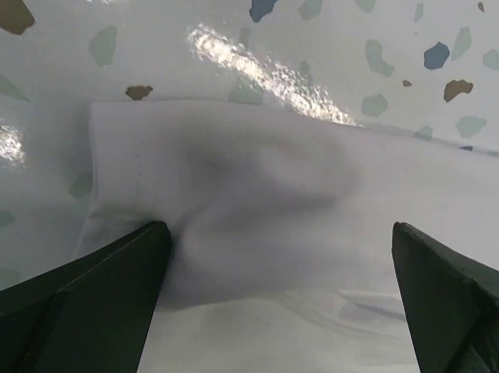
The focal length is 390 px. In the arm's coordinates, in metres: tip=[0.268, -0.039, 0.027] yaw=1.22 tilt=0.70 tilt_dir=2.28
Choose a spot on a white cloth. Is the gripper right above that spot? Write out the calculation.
White cloth: pixel (275, 200)
Going straight down, the gripper lands at: (265, 215)
Error right in the image ~ 0.004 m
Error up in the image ~ 0.006 m
Image right, in the arm's axes = (cos(yaw), sin(yaw)) = (cos(1.22), sin(1.22)) = (0.344, 0.939)
Image up, in the arm's axes = (-sin(yaw), cos(yaw)) = (-0.939, 0.344)
Move = error right * image right + error up * image up = 0.004 * (0.344, 0.939) + 0.006 * (-0.939, 0.344) = (-0.004, 0.006) m
New position = tip + move = (0.268, -0.039) + (-0.004, 0.006) = (0.264, -0.033) m
Distance to move = sqrt((-0.004)**2 + 0.006**2) = 0.007 m
Lined up (within 0.02 m)? 0.007 < 0.02, so yes
